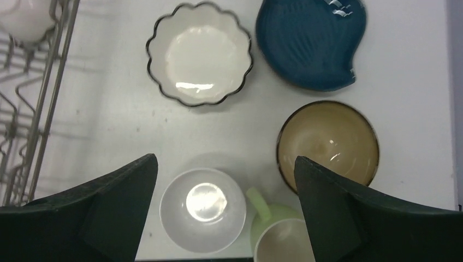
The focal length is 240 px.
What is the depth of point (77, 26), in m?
0.352
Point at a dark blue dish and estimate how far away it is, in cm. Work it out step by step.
Location: (309, 30)
Edge pixels: (258, 45), (357, 45)
Size in pixels = 357 - 258 = 99 px
Real size ~ 14.1 cm
Depth = focal length * real size / size in pixels = 240 * 14.1 / 99 = 34.2 cm
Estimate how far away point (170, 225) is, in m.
0.309
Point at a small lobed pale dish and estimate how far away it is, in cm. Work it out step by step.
Location: (198, 45)
Edge pixels: (149, 58), (250, 50)
Size in pixels = sqrt((250 - 149)**2 + (58 - 50)**2) = 101 px
Real size ~ 13.5 cm
Depth = focal length * real size / size in pixels = 240 * 13.5 / 101 = 32.1 cm
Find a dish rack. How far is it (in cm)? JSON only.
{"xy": [33, 62], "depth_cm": 34.8}
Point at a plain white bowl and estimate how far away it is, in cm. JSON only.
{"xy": [203, 202], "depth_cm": 35.0}
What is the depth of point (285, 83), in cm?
35.7
